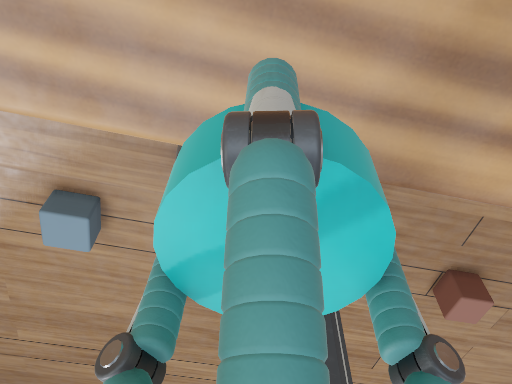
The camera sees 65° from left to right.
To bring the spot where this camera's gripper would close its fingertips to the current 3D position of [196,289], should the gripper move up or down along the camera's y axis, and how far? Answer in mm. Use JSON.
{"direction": "down", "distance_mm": 25}

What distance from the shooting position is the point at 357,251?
4.58 inches

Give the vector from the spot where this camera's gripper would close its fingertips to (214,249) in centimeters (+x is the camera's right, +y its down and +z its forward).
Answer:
(-1.8, 1.1, -1.5)

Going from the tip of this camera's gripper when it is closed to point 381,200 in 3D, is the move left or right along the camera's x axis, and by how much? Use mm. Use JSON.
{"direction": "right", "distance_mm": 27}

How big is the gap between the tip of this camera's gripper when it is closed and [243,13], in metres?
0.16

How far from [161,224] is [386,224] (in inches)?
2.44

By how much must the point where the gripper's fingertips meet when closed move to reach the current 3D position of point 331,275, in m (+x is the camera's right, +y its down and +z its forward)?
(0.017, 0.019, -0.010)

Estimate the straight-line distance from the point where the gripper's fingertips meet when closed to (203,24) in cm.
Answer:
16.2

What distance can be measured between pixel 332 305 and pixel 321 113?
0.06 meters

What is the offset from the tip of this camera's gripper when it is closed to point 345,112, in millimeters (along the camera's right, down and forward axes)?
(56, -62, 147)

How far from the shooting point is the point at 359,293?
0.419ft

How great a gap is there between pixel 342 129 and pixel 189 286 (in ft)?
0.22

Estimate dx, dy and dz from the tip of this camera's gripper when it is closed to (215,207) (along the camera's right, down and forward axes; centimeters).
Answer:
(-1.7, -0.2, -2.5)

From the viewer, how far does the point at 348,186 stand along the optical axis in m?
0.10

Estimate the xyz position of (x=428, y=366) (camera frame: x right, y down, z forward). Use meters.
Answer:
(0.045, 0.046, 0.105)

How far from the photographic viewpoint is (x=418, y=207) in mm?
1328

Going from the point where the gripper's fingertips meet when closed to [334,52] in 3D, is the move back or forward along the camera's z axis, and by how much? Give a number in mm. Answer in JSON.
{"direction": "forward", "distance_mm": 123}

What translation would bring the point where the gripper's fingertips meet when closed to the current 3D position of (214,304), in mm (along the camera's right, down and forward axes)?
(-20, 31, 1)

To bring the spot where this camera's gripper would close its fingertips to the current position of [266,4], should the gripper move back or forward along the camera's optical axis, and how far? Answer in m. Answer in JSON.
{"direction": "forward", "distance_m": 0.106}

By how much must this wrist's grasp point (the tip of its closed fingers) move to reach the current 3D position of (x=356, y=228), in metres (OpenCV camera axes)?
(0.022, 0.004, -0.022)
